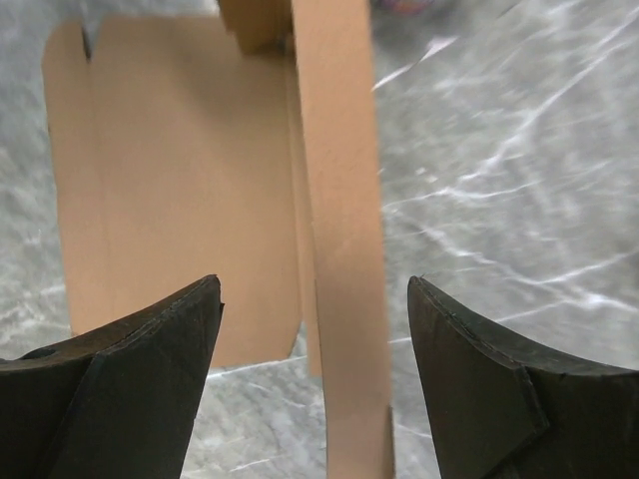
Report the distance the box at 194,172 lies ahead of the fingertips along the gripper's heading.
Roughly 13.1 centimeters ahead of the tips.
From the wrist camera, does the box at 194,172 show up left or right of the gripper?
The box at 194,172? left.
